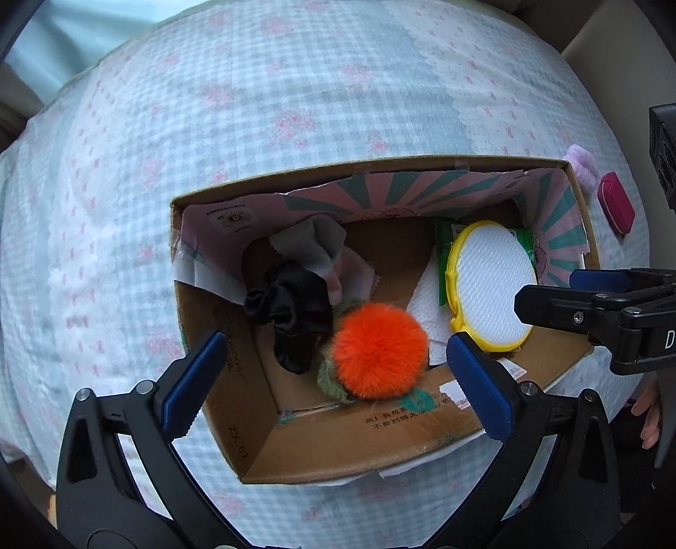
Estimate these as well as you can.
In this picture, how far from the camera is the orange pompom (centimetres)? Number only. 16.3
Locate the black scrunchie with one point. (x=292, y=308)
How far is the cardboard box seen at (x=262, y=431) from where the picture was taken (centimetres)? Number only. 15.1
